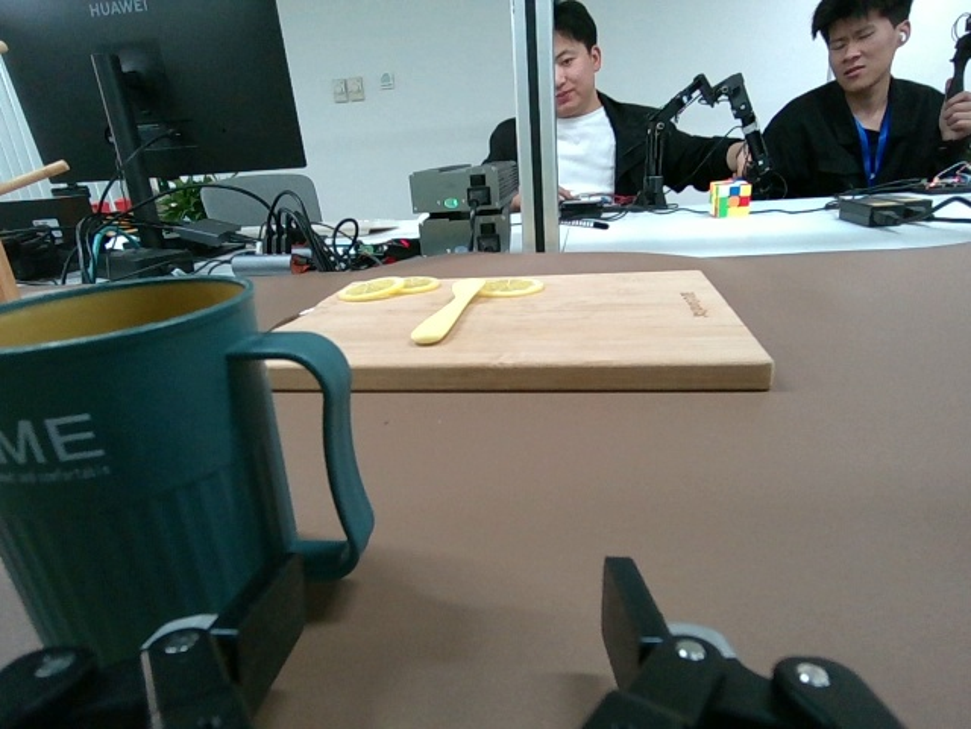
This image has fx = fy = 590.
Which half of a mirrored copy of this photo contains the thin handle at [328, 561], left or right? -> right
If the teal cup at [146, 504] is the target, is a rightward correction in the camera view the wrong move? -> yes
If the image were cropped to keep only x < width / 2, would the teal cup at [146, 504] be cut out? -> no
